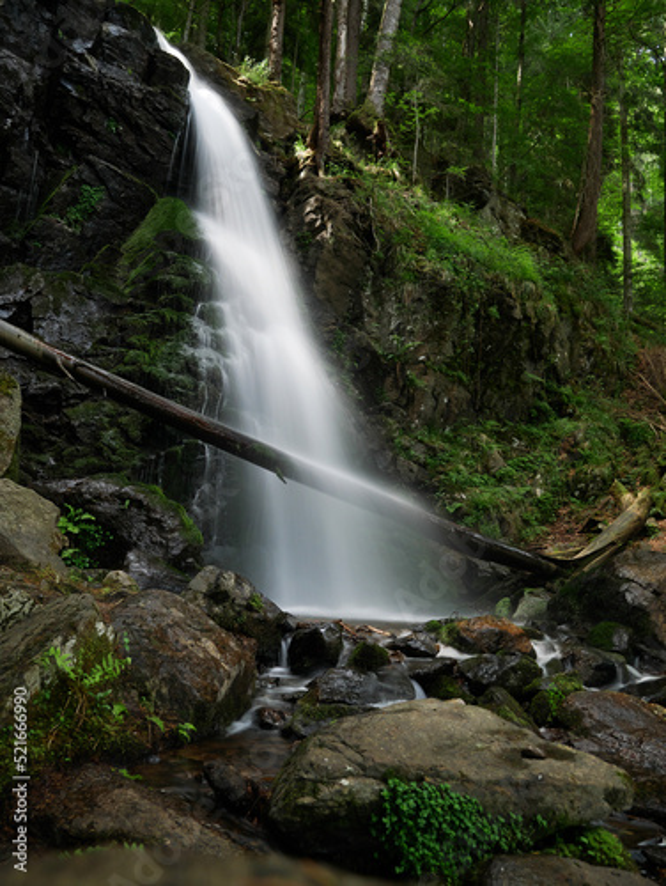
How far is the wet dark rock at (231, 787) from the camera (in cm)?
307.4
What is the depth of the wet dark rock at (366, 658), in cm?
523.8
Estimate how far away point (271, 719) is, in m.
4.262
